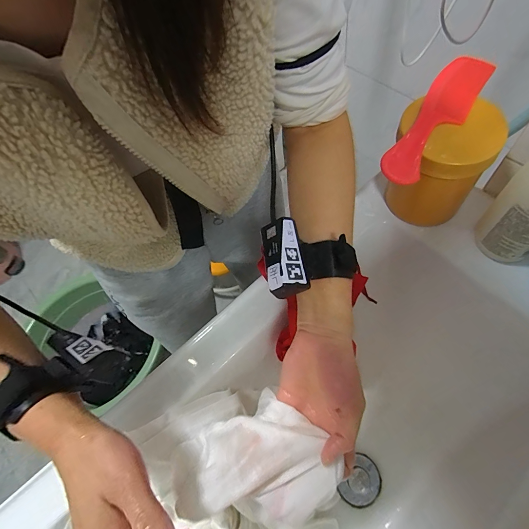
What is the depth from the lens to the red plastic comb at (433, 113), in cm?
34.1
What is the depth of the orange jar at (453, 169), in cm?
38.8
